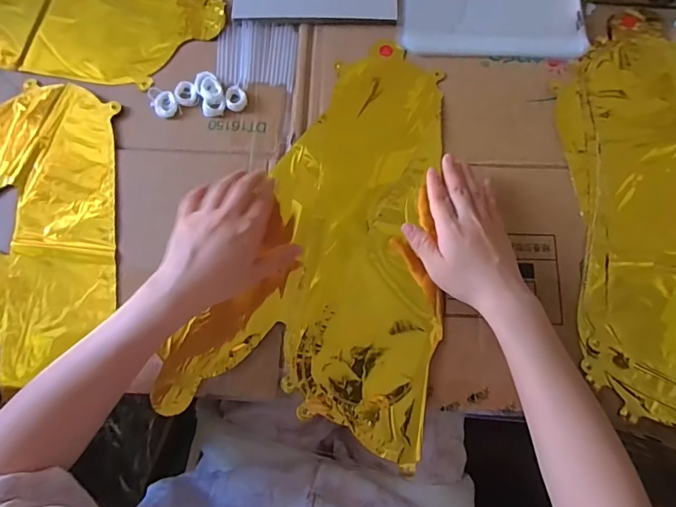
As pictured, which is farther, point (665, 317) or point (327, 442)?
point (327, 442)

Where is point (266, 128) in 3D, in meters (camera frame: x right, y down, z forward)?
(-0.079, -0.139, 0.489)

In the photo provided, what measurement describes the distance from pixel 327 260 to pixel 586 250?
0.260 m

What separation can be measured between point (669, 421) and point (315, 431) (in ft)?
1.223

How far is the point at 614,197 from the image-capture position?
1.491 feet

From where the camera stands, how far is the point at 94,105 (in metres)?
0.487

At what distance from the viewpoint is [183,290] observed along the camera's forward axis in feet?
1.169

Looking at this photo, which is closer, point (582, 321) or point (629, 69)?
point (582, 321)

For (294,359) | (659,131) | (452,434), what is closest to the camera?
(294,359)

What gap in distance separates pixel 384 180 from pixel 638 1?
38.0 centimetres

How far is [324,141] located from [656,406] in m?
0.413

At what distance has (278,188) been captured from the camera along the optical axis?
1.535 feet

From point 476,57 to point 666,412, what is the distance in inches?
16.28

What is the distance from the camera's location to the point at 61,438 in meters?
0.349

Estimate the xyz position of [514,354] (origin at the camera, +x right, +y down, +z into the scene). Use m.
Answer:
(0.152, 0.087, 0.381)

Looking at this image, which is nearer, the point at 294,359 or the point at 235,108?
the point at 294,359

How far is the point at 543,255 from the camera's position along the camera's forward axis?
44.6 centimetres

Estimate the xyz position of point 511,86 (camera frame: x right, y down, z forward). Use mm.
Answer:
(195, -188, 498)

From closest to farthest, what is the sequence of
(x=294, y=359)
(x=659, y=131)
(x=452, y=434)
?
(x=294, y=359) → (x=659, y=131) → (x=452, y=434)

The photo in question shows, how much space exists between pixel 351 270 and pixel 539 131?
256 millimetres

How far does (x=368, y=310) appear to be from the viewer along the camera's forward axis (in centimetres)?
43.4

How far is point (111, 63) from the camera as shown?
20.26 inches

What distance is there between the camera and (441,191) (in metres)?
0.423
